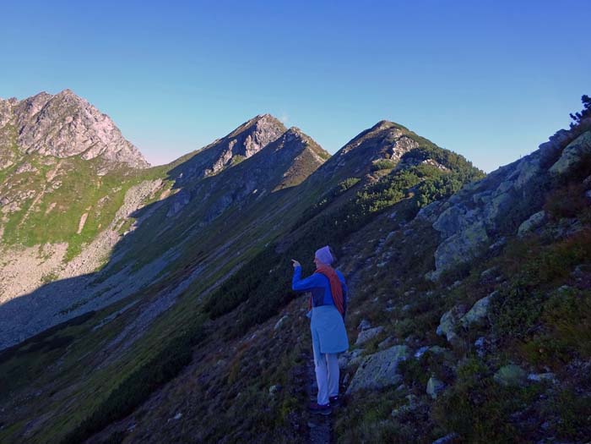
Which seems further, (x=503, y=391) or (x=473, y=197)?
(x=473, y=197)

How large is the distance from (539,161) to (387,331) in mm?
10307

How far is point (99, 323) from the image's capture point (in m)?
63.5

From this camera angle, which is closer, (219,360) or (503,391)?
(503,391)

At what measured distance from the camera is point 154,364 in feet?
80.2

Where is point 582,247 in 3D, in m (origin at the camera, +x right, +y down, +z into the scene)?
(6.20, 0.55, 7.07)

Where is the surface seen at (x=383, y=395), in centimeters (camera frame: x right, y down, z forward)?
(190, 372, 704)

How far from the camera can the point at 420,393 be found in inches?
257

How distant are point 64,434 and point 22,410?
2504 cm

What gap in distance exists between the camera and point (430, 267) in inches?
542

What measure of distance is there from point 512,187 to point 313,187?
5990 centimetres

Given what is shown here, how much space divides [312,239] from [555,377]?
28.0 m

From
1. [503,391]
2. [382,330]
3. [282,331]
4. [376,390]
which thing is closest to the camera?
[503,391]

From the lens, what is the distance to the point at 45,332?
70.6 meters

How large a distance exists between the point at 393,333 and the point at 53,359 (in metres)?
63.7

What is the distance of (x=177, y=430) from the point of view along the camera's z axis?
1212 cm

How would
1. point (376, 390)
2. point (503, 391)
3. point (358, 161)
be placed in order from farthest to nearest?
point (358, 161)
point (376, 390)
point (503, 391)

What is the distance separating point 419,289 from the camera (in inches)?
479

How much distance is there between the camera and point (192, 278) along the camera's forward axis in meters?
56.9

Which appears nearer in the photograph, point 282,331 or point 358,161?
point 282,331

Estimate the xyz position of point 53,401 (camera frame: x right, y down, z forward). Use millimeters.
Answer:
(-26818, 19844, 36312)

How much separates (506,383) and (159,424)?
14.0m

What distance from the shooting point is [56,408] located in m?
32.9
